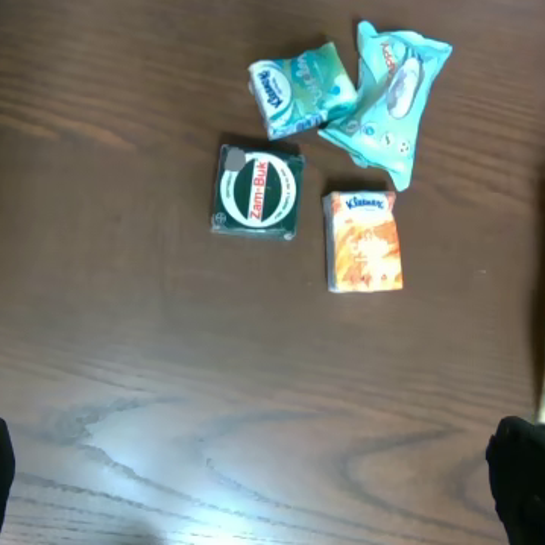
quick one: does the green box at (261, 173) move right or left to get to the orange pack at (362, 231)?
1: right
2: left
1
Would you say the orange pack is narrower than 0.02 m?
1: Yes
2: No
2
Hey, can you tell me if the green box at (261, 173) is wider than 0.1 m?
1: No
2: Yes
1
